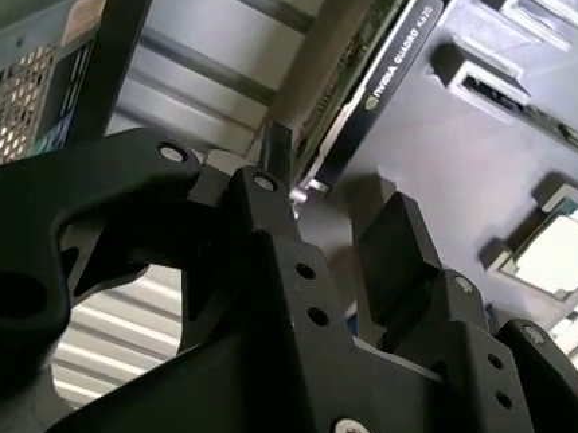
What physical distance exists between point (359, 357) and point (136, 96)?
0.215 meters

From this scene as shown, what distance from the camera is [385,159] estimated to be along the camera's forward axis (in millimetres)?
262

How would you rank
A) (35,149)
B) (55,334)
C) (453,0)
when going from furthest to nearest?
1. (35,149)
2. (453,0)
3. (55,334)

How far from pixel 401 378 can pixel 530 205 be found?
217 millimetres

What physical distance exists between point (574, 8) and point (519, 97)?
0.148 ft

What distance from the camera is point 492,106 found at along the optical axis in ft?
0.714

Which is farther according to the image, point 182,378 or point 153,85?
point 153,85

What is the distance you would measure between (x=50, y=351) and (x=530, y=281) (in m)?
0.269

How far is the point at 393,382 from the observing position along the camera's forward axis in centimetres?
8.4

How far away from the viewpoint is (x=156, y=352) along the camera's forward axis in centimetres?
35.9

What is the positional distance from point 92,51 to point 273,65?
7.9 centimetres

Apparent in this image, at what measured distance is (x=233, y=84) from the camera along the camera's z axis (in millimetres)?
253

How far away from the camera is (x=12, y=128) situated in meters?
0.181

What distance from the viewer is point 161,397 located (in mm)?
65

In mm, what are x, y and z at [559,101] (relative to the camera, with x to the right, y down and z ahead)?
(127, -54, 241)

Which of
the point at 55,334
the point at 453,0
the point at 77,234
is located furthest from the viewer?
the point at 453,0

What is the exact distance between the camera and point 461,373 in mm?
87

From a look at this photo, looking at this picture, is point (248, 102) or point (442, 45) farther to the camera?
point (248, 102)

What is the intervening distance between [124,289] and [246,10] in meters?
0.184

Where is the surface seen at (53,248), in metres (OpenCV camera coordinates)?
(-0.032, 0.004, 0.074)

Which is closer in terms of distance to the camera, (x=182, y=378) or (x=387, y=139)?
(x=182, y=378)

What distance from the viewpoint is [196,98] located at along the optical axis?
0.843ft

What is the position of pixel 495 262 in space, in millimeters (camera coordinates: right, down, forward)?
(111, 25, 280)
